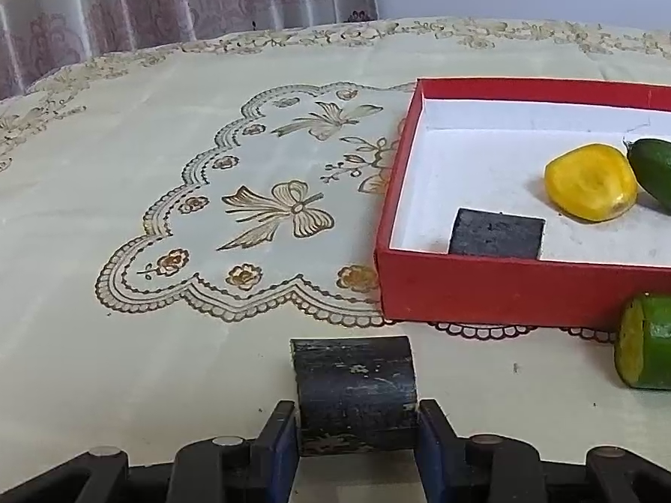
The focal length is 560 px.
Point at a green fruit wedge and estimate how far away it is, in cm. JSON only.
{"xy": [667, 172], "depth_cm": 23.9}
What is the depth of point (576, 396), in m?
0.183
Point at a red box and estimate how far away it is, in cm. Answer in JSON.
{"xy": [492, 151], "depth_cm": 32.2}
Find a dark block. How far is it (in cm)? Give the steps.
Position in the image: (480, 232)
Edges: (453, 230), (541, 242)
Size in pixels = √((541 − 453)² + (242 − 230)²) = 89 px
True size ≈ 3.3 cm
Depth = focal length × true size ÷ size in pixels = 560 × 3.3 ÷ 89 = 20.8 cm
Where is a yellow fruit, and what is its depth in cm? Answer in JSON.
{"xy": [588, 181], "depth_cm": 24.9}
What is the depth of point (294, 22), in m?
1.197
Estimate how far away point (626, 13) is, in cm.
103.7
